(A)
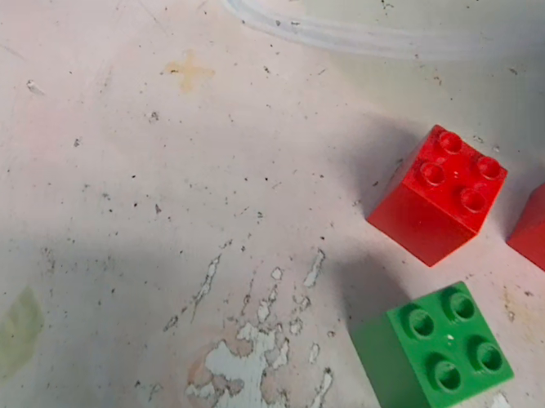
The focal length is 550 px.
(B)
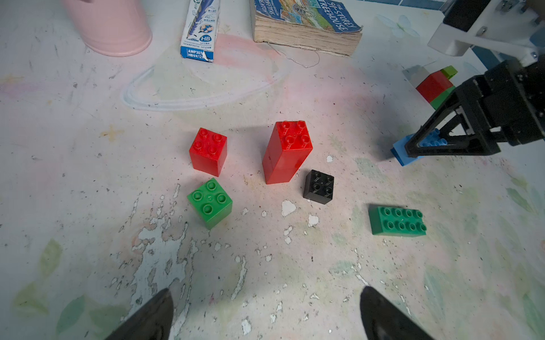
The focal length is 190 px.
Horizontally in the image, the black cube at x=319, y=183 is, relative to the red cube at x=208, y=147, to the right.
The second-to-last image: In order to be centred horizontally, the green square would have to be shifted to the left.
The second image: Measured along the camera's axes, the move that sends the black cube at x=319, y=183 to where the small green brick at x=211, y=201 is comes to 0.119 m left, 0.016 m down and 0.048 m back.
